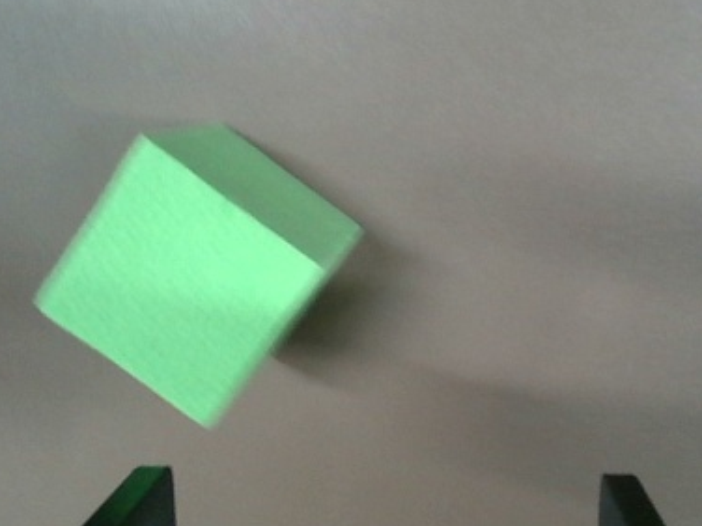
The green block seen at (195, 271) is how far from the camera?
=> The depth of the green block seen at (195, 271) is 205 mm.
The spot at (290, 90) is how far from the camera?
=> The depth of the spot at (290, 90) is 246 mm.
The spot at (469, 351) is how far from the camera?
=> The depth of the spot at (469, 351) is 258 mm.
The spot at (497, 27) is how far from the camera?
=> The depth of the spot at (497, 27) is 229 mm.
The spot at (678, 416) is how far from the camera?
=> The depth of the spot at (678, 416) is 251 mm.
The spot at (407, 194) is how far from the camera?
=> The depth of the spot at (407, 194) is 248 mm.
